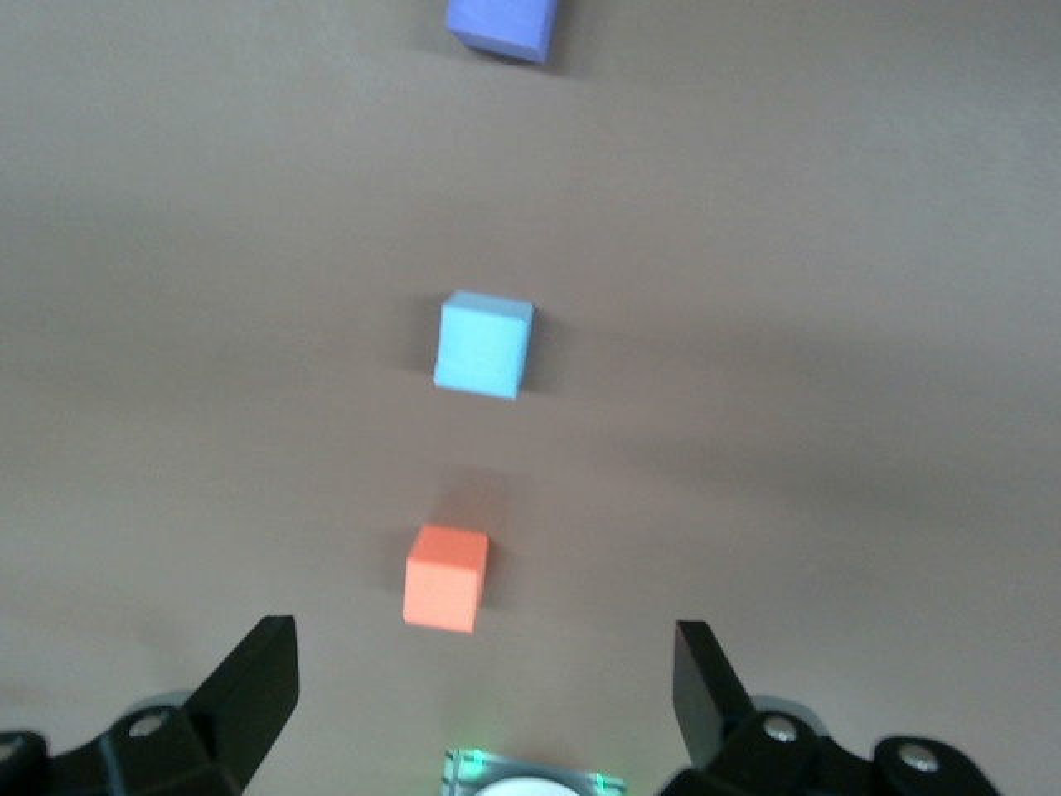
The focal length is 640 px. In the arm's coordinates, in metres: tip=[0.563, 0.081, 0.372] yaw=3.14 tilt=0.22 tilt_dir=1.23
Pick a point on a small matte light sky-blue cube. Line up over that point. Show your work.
Small matte light sky-blue cube: at (484, 332)
Where the gripper would land: (551, 325)
Error right in the picture ≈ -0.045 m
Error up in the picture ≈ 0.008 m
Picture right, in the arm's axes = (cos(yaw), sin(yaw)) = (cos(3.14), sin(3.14)) = (-1.000, 0.002)
Picture up, in the arm's axes = (-sin(yaw), cos(yaw)) = (-0.002, -1.000)
Move = error right · picture right + error up · picture up = -0.045 · (-1.000, 0.002) + 0.008 · (-0.002, -1.000) = (0.045, -0.008) m
Target = tip + move = (0.563, 0.081) + (0.045, -0.008) = (0.608, 0.073) m
Length of the move = √(0.045² + (-0.008)²) = 0.046 m
Lined up already (within 0.02 m)? 0.046 ≥ 0.02, so no
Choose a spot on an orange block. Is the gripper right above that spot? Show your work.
Orange block: at (448, 556)
Where the gripper would land: (551, 325)
Error right in the picture ≈ -0.088 m
Error up in the picture ≈ -0.195 m
Picture right, in the arm's axes = (cos(yaw), sin(yaw)) = (cos(3.14), sin(3.14)) = (-1.000, 0.002)
Picture up, in the arm's axes = (-sin(yaw), cos(yaw)) = (-0.002, -1.000)
Move = error right · picture right + error up · picture up = -0.088 · (-1.000, 0.002) + (-0.195) · (-0.002, -1.000) = (0.088, 0.195) m
Target = tip + move = (0.563, 0.081) + (0.088, 0.195) = (0.651, 0.276) m
Length of the move = √(0.088² + 0.195²) = 0.214 m
Lined up (within 0.02 m)? 0.214 ≥ 0.02, so no
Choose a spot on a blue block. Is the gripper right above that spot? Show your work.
Blue block: at (514, 29)
Where the gripper would land: (551, 325)
Error right in the picture ≈ -0.019 m
Error up in the picture ≈ 0.200 m
Picture right, in the arm's axes = (cos(yaw), sin(yaw)) = (cos(3.14), sin(3.14)) = (-1.000, 0.002)
Picture up, in the arm's axes = (-sin(yaw), cos(yaw)) = (-0.002, -1.000)
Move = error right · picture right + error up · picture up = -0.019 · (-1.000, 0.002) + 0.200 · (-0.002, -1.000) = (0.019, -0.200) m
Target = tip + move = (0.563, 0.081) + (0.019, -0.200) = (0.582, -0.119) m
Length of the move = √(0.019² + (-0.200)²) = 0.201 m
Lined up (within 0.02 m)? 0.201 ≥ 0.02, so no
